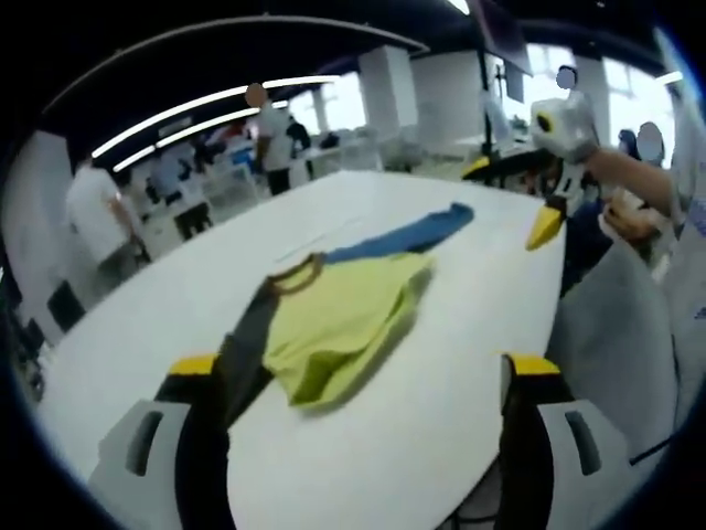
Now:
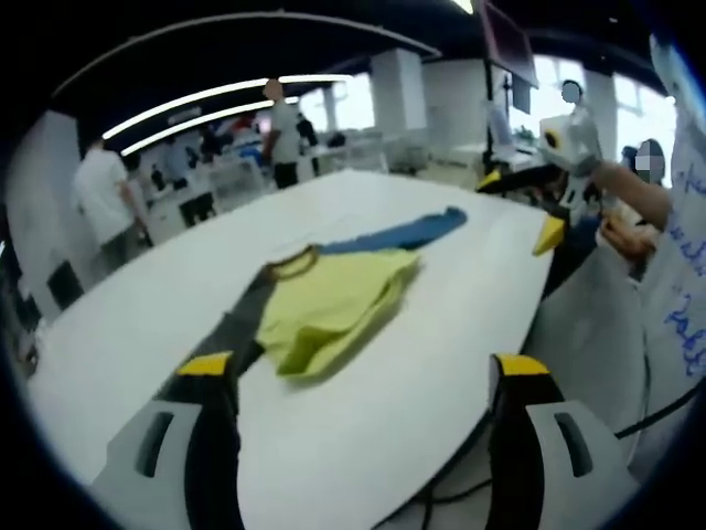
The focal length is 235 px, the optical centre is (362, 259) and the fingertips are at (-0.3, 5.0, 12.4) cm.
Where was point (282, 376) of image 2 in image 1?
[295, 405]
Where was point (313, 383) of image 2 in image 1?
[329, 410]
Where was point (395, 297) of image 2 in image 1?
[410, 307]
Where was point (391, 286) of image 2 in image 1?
[405, 295]
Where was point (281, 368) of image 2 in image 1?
[294, 396]
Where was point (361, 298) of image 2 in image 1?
[373, 311]
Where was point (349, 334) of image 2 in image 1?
[364, 353]
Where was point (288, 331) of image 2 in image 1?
[298, 355]
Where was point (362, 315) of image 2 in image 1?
[376, 331]
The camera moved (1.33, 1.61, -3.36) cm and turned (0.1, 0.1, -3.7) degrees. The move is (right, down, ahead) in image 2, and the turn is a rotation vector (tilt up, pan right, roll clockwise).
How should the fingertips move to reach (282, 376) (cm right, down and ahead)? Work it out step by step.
In image 1: (295, 405)
Lens distortion: too large to triangulate
Estimated depth ≈ 25.7 cm
Right of the camera ≈ -10.1 cm
Down from the camera ≈ 14.7 cm
Offset = (right, down, depth) − fingertips = (-10.1, 14.7, 25.7) − (-0.3, 5.0, 12.4) = (-9.8, 9.7, 13.3) cm
Is that point where the fingertips would close? no
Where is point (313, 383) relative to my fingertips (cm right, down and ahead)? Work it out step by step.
In image 1: (329, 410)
Lens distortion: too large to triangulate
Estimated depth ≈ 27.2 cm
Right of the camera ≈ -6.4 cm
Down from the camera ≈ 16.2 cm
Offset = (right, down, depth) − fingertips = (-6.4, 16.2, 27.2) − (-0.3, 5.0, 12.4) = (-6.1, 11.2, 14.8) cm
Is that point where the fingertips would close? no
